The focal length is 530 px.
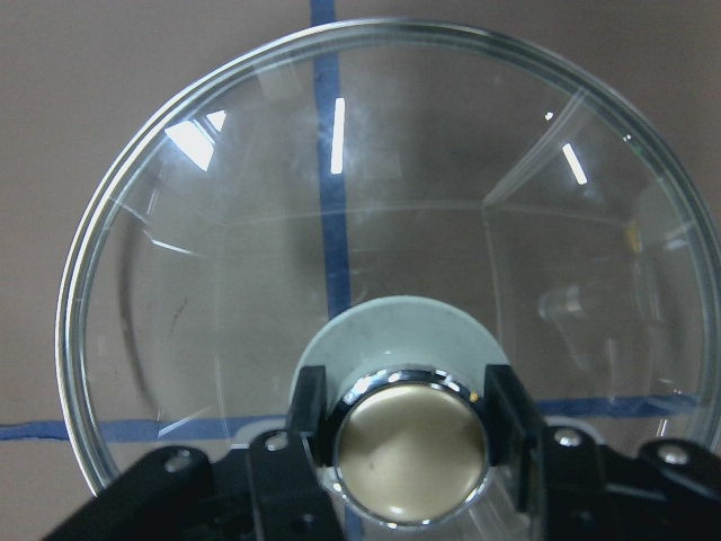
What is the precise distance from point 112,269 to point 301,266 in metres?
0.072

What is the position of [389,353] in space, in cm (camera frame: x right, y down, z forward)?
(0.5, 2.3, 14.6)

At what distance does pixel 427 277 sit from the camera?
209 mm

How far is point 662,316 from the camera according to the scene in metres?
0.204

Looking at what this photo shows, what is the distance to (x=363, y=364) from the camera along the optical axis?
14.5 cm

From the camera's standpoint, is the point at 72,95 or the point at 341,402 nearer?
the point at 341,402

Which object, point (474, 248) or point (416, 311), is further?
point (474, 248)

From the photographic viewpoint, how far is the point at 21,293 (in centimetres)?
21.1

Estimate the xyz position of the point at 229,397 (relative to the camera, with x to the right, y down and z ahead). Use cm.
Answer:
(-5.8, 5.3, 21.7)

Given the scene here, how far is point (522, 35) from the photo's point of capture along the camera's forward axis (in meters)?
0.195

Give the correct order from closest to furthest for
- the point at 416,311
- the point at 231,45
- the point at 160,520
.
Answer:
the point at 160,520
the point at 416,311
the point at 231,45

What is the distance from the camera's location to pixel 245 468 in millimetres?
104

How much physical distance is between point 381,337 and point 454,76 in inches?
3.95

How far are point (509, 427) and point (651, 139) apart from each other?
0.117 m

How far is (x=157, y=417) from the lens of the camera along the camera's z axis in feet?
0.712

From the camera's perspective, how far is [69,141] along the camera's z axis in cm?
20.1

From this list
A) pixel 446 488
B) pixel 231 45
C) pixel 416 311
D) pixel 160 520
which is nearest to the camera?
pixel 160 520

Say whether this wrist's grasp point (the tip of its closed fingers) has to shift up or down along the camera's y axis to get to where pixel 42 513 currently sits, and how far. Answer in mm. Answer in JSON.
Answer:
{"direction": "down", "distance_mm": 68}

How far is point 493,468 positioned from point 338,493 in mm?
43

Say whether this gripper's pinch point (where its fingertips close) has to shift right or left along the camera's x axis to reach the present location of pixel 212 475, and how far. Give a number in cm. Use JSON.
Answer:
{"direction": "left", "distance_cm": 4.4}

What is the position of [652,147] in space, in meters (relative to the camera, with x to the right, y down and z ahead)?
(0.097, -0.042, 0.181)

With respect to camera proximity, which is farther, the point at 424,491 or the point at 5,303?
the point at 5,303

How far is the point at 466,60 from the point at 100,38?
135mm

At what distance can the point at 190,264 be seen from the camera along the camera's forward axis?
0.202m

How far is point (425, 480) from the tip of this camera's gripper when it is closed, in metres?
0.031

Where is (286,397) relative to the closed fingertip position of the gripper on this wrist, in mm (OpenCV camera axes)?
(-46, 15, 59)

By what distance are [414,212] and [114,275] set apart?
11.7 cm
